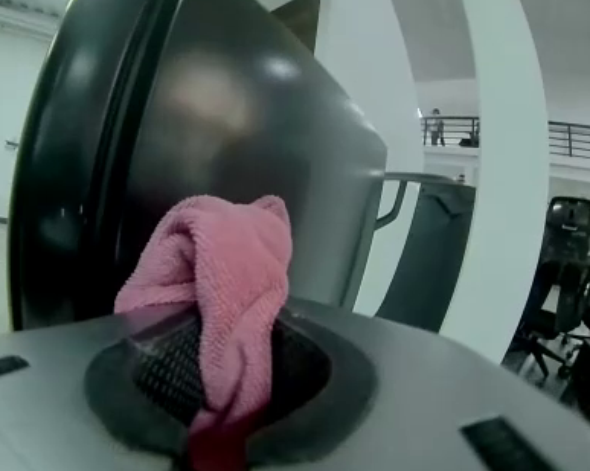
**Please tell me the depth of the point at x=375, y=5 as seen from the camera. [centimetres]**
163.2 cm.

**i need the depth for the point at x=394, y=291
[centimetres]**
124.5 cm.

**Q: distance between the point at x=436, y=195 and the point at x=394, y=291? [centimetres]**
52.2 cm.

**For this image, determine the depth of the point at x=320, y=28. [centimetres]**
114.7 cm.

**At what distance from the camera does the point at x=436, y=195 appear? [centimetres]**
110.6 cm.

